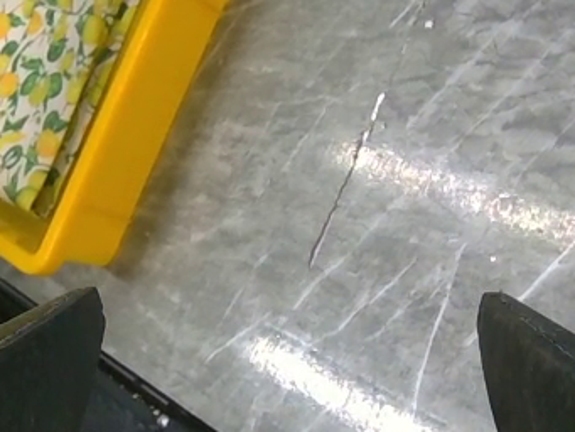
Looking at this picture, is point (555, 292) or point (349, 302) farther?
point (349, 302)

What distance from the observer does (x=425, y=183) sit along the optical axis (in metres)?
0.342

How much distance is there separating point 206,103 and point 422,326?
8.19 inches

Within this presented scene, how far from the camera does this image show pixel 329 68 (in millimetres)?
392

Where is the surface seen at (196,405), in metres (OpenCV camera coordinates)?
(-0.053, 0.110, 0.384)

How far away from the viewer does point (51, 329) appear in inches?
4.87

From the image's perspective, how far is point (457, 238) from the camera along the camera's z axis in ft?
1.069

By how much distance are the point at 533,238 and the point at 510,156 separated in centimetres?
4.4

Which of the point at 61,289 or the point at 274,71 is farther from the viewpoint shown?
the point at 61,289

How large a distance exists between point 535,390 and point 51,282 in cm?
42.4

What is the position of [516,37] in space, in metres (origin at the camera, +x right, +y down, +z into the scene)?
(0.117, -0.091, 0.335)

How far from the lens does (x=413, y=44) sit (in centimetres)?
36.6

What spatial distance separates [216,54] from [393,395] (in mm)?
249

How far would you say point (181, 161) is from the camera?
1.434 ft

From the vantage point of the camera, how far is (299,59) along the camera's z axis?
406 mm

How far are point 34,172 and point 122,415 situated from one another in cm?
18.5

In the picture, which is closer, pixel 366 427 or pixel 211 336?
pixel 366 427

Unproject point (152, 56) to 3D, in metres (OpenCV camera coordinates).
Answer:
(-0.081, -0.096, 0.402)

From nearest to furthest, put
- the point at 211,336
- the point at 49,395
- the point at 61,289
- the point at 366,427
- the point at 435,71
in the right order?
the point at 49,395 < the point at 366,427 < the point at 435,71 < the point at 211,336 < the point at 61,289

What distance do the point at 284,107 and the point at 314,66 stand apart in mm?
30

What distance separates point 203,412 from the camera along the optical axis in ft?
1.250

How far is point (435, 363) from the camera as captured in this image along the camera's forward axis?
1.039 ft

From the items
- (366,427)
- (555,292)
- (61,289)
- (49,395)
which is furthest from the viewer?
(61,289)
